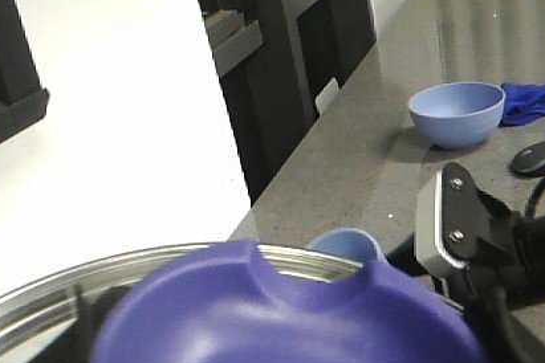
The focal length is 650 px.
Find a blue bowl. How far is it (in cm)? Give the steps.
Position in the image: (454, 122)
Opposite edges: (411, 115), (501, 115)
Apparent span = 501 - 411 = 90 px
Real span ≈ 13.0 cm
Depth = focal length × real span / apparent span = 650 × 13.0 / 90 = 93.9 cm
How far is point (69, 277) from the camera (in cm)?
20.2
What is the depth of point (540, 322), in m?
0.627
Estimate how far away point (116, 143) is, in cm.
66.4
